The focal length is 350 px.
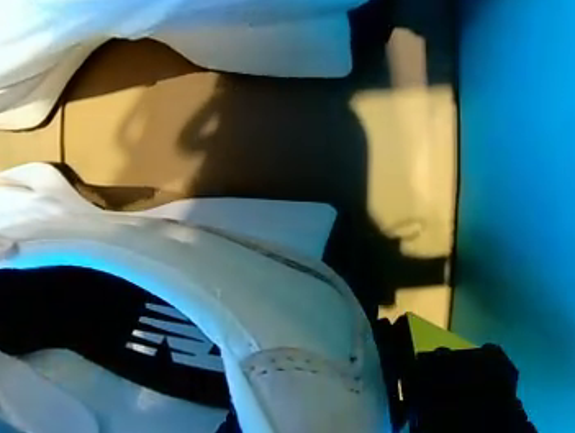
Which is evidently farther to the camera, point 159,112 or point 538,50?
point 159,112

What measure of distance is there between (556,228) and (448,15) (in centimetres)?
11.8

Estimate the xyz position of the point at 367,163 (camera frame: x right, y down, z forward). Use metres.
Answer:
(0.035, -0.024, 0.150)

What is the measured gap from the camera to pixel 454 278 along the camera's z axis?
15.4cm

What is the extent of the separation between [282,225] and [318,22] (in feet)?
0.236

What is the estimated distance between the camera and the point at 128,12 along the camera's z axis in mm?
79

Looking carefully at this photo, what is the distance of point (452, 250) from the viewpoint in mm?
153

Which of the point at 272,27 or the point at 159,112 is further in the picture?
the point at 159,112

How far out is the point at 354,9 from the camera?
99mm

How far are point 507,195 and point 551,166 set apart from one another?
28 mm

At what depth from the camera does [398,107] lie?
0.144 metres

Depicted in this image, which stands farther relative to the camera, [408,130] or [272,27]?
[408,130]

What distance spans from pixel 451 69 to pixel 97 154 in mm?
183

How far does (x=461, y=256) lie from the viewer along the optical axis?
5.77 inches

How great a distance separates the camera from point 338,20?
4.11 inches

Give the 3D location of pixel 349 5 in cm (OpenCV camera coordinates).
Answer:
(1.7, -6.8, 9.6)

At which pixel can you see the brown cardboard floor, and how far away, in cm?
(185,125), 15.5 cm

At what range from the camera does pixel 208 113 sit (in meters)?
0.153
